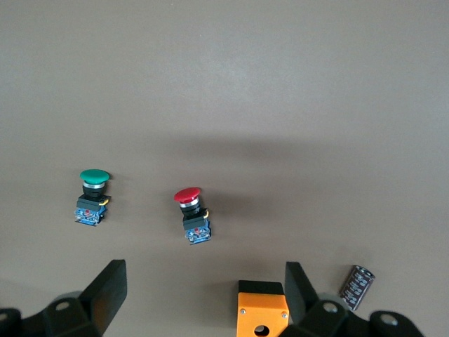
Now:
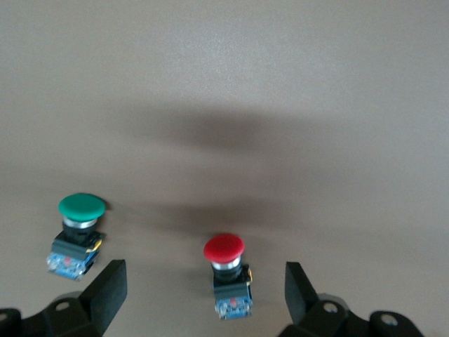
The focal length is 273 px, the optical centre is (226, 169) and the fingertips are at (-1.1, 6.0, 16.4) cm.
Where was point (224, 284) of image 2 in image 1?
[189, 218]
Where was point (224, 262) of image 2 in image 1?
[187, 202]
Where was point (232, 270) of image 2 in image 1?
[192, 207]
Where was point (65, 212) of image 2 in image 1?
[84, 177]
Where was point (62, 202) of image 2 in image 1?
[81, 172]
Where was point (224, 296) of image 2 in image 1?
[190, 227]
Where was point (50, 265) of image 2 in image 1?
[76, 216]
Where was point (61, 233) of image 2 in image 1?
[82, 195]
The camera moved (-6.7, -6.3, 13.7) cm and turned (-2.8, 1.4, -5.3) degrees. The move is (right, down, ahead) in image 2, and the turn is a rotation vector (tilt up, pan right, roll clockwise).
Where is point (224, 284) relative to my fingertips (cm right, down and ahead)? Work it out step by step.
In image 1: (189, 218)
Lens distortion: small
With the camera's turn undone = (189, 218) rotated by (2.8, -1.4, 5.3) degrees = (179, 201)
Parallax in y = 201 - 284 = -83 px
Pixels from centre = 201 - 169 = 32 px
Depth = (focal length * move down - pixels from centre * move ahead) / parallax = (273 * (-6.3) - 32 * 13.7) / (-83) = (-1719.9 - 438.4) / (-83) = -2158.3 / (-83) = 26.0 cm
Right of the camera = (x - centre x) * depth / focal length = (224 - 226) * 26.0 / 273 = -0.2 cm
Down from the camera = (y - centre y) * depth / focal length = (284 - 169) * 26.0 / 273 = 11.0 cm
From the fingertips = (right, down, depth) - fingertips = (-0.2, 11.0, 26.0) - (-1.1, 6.0, 16.4) = (0.9, 5.0, 9.6) cm
Between the fingers? no
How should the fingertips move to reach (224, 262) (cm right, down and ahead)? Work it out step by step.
In image 1: (187, 202)
Lens distortion: small
With the camera's turn undone = (187, 202) rotated by (2.8, -1.4, 5.3) degrees = (178, 185)
Parallax in y = 185 - 262 = -77 px
Pixels from centre = 185 - 169 = 16 px
Depth = (focal length * move down - pixels from centre * move ahead) / parallax = (273 * (-6.3) - 16 * 13.7) / (-77) = (-1719.9 - 219.2) / (-77) = -1939.1 / (-77) = 25.2 cm
Right of the camera = (x - centre x) * depth / focal length = (224 - 226) * 25.2 / 273 = -0.2 cm
Down from the camera = (y - centre y) * depth / focal length = (262 - 169) * 25.2 / 273 = 8.6 cm
From the fingertips = (right, down, depth) - fingertips = (-0.2, 8.6, 25.2) - (-1.1, 6.0, 16.4) = (0.9, 2.6, 8.8) cm
Between the fingers? no
